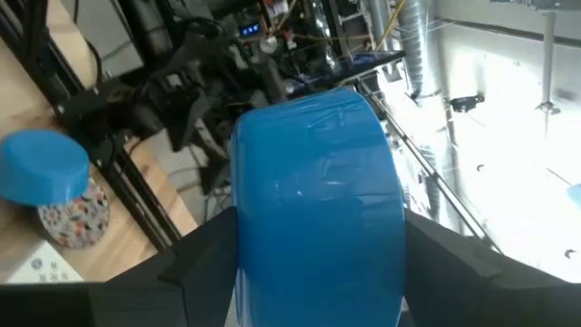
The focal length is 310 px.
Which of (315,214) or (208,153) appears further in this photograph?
(208,153)

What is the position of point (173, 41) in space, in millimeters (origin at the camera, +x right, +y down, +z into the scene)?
(-338, -352, 893)

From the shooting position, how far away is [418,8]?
14.191 feet

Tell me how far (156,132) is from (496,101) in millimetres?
4261

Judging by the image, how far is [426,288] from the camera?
0.080 m

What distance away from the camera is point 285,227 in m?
0.091

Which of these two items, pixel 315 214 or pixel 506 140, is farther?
pixel 506 140

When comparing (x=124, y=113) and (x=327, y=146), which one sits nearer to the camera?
(x=327, y=146)

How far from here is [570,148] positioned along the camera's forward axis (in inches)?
115.15

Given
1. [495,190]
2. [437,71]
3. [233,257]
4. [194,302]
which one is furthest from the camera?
[437,71]

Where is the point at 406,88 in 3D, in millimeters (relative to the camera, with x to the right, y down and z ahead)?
(1830, -1193, 4943)

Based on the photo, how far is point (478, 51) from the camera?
384.4cm

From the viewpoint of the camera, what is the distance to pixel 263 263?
9.2cm

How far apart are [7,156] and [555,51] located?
146.09 inches

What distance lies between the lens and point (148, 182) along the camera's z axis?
0.713 meters

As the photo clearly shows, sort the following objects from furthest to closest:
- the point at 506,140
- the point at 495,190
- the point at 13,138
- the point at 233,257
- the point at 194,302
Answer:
the point at 495,190
the point at 506,140
the point at 13,138
the point at 233,257
the point at 194,302

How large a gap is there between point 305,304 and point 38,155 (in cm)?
44.9

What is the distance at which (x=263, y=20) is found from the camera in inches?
150.25

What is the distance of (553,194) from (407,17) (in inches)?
113.02

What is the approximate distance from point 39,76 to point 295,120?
58.0cm

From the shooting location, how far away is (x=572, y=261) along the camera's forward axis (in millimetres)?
3257

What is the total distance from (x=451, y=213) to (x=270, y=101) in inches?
205.41

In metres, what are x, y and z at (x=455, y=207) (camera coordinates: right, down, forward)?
(2.404, 0.638, 4.549)
